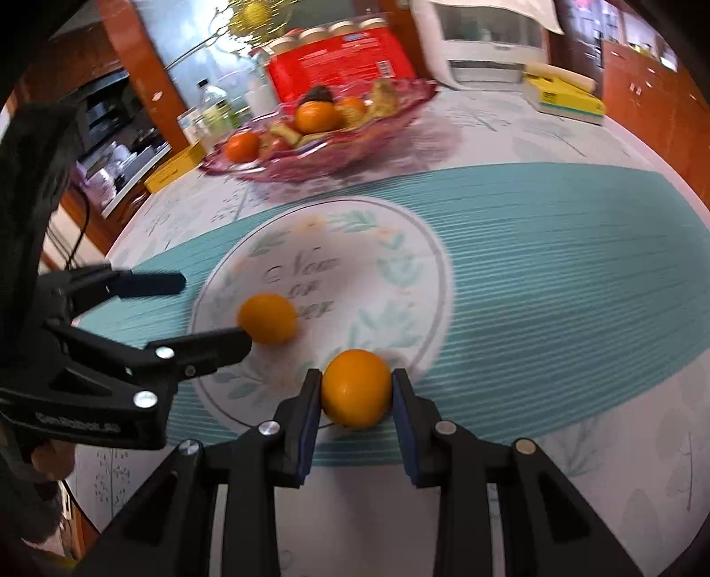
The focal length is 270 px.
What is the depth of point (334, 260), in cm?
18.7
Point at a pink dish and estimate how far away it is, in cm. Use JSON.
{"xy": [321, 157], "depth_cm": 18.2}
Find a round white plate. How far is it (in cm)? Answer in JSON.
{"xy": [363, 271], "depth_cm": 17.5}
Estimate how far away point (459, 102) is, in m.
0.338
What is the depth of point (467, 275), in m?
0.152
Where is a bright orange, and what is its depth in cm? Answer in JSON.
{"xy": [356, 389], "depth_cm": 10.4}
